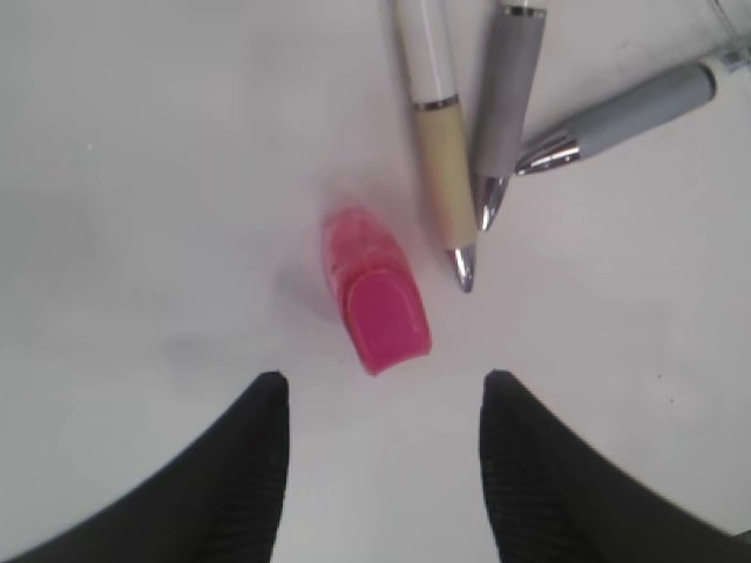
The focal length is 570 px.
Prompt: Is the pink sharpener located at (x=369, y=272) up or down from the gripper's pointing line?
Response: Shift up.

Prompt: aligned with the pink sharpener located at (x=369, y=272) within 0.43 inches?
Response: Nope

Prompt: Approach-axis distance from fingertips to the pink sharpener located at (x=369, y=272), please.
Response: Roughly 1.7 centimetres ahead of the tips.

